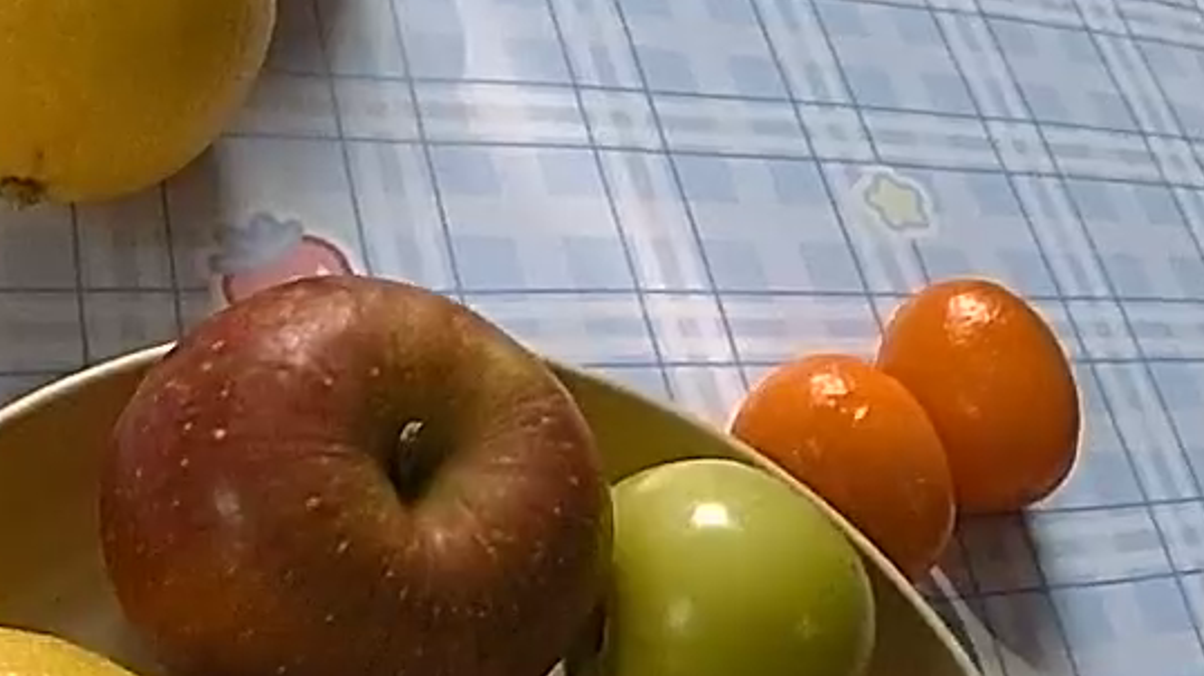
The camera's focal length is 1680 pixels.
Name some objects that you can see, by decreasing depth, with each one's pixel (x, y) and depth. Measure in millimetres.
small orange tangerine: [999, 390]; 290 mm
small orange tangerine: [840, 426]; 272 mm

